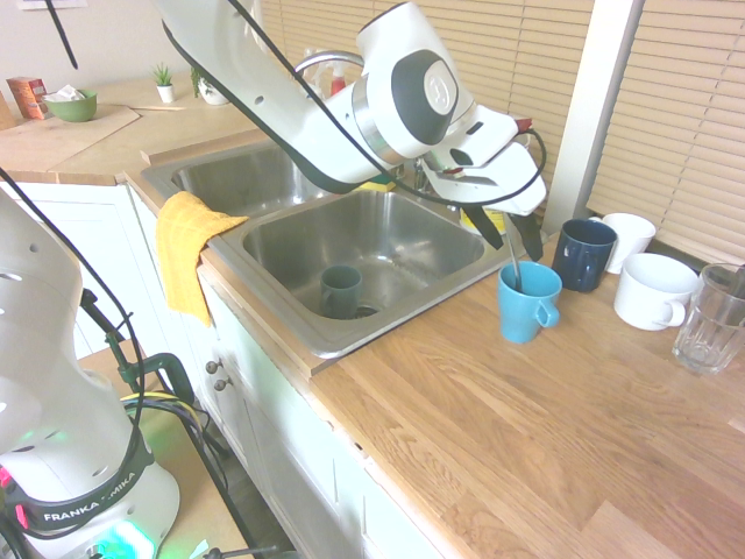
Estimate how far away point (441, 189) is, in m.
0.654
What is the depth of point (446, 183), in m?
0.627
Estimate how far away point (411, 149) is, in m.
0.446
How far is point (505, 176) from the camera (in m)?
0.490
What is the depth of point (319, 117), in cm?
47.0
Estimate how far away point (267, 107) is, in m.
0.431
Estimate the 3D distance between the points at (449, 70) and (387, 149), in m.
0.102
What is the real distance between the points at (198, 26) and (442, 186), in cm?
38.5
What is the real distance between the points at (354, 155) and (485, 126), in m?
0.152
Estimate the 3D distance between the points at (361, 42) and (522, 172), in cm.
21.9
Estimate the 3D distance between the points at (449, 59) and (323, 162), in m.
0.178
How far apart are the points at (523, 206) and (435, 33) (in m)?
0.207
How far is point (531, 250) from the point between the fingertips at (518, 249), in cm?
5.5
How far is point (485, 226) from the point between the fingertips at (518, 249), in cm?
5.7
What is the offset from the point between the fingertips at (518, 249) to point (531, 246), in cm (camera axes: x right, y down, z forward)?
-0.3, -0.1, -6.0
